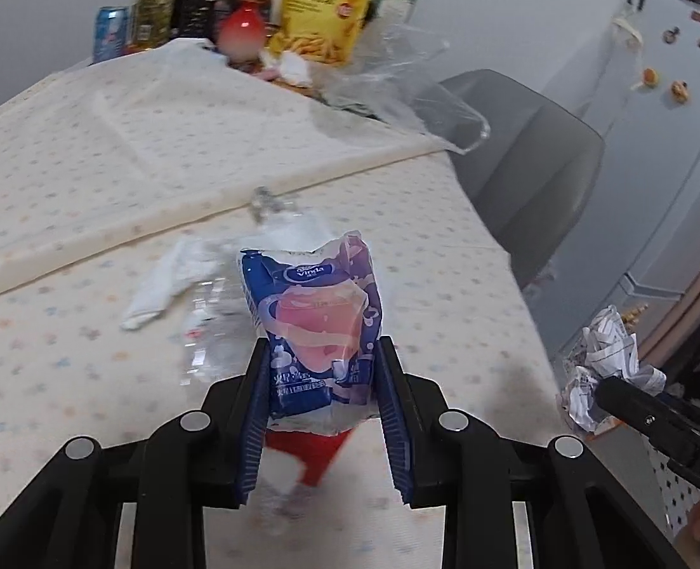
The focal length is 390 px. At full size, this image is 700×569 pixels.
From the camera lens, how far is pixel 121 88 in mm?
413

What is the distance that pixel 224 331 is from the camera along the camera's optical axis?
22.3cm

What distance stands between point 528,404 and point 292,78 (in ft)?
2.183

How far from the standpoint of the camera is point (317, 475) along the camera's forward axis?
19.2 cm

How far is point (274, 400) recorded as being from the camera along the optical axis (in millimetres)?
110

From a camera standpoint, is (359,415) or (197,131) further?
(197,131)

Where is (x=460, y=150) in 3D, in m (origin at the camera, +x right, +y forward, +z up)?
(0.167, 0.542, 0.197)

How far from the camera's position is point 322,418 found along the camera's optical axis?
11.5 cm

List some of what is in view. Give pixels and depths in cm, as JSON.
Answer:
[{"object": "yellow snack bag", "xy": [329, 6], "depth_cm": 64.8}, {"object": "table", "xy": [5, 289], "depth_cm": 18.6}, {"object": "blue tissue packet", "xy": [316, 330], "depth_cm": 12.2}]

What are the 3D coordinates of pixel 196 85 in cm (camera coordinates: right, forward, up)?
(-20.4, 44.6, 26.5)

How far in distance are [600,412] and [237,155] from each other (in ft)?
1.337

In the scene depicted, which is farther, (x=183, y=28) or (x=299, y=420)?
(x=183, y=28)

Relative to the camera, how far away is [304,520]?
173 mm

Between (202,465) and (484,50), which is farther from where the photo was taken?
(484,50)

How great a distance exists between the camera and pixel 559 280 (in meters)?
1.195

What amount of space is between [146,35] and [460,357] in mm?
824

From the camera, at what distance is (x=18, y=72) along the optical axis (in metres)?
0.753

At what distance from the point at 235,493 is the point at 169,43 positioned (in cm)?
57.0
